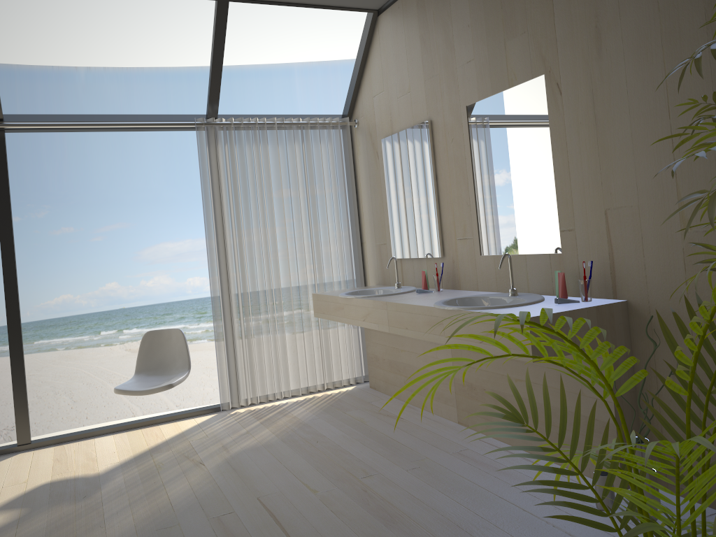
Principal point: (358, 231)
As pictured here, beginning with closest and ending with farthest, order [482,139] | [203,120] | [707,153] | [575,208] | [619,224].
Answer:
[707,153] < [619,224] < [575,208] < [482,139] < [203,120]

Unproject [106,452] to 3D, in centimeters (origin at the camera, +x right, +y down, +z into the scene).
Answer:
(-152, 134, 375)

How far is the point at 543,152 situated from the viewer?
9.91ft

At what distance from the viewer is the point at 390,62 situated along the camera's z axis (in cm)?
433

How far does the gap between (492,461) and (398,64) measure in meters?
2.59

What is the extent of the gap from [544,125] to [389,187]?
160 cm

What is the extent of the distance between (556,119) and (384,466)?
6.20 feet

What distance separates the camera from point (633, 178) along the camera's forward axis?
8.36 ft

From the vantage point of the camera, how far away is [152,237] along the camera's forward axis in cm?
1406

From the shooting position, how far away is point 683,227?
236cm

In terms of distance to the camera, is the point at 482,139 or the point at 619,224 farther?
the point at 482,139

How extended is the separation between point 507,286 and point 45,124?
9.98 feet

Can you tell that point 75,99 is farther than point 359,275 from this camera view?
Yes

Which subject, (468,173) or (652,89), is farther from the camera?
(468,173)

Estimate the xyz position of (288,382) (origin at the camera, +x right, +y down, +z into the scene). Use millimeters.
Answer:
(-511, 1106, 4542)

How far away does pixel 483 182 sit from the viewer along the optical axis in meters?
3.48

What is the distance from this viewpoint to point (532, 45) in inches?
119

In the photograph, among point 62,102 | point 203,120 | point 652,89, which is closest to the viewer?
point 652,89

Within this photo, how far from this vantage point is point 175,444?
12.4ft

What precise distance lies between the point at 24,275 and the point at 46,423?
3.14 metres

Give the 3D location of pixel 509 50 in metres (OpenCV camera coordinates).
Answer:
(0.78, -0.93, 3.18)

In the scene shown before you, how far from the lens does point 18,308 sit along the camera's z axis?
156 inches

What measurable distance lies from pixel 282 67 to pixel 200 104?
2.15 m
